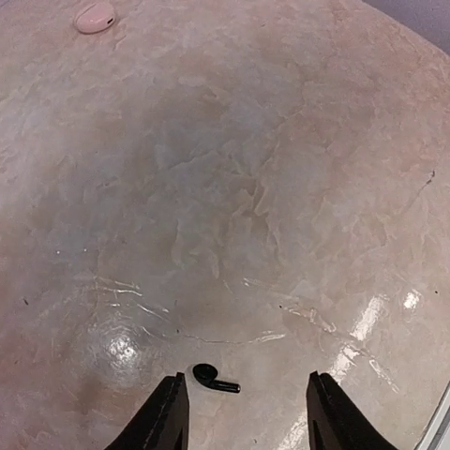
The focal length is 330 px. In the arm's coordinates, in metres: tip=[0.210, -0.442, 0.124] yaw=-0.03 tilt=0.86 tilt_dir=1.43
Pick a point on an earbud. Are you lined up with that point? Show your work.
Earbud: pixel (205, 374)
Going straight down, the gripper lands at: (225, 373)
Gap right in the image ≈ -0.013 m
Gap up in the image ≈ 0.000 m
Image right, in the arm's axes = (cos(yaw), sin(yaw)) = (cos(-0.03), sin(-0.03)) = (1.000, -0.030)
Image up, in the arm's axes = (-sin(yaw), cos(yaw)) = (0.030, 1.000)
Move = gap right × image right + gap up × image up = -0.013 × (1.000, -0.030) + 0.000 × (0.030, 1.000) = (-0.013, 0.000) m
Goal = tip + move = (0.210, -0.442) + (-0.013, 0.000) = (0.197, -0.442) m
Length of the move = √((-0.013)² + 0.000²) = 0.013 m
Lined up (within 0.02 m)? 0.013 < 0.02, so yes
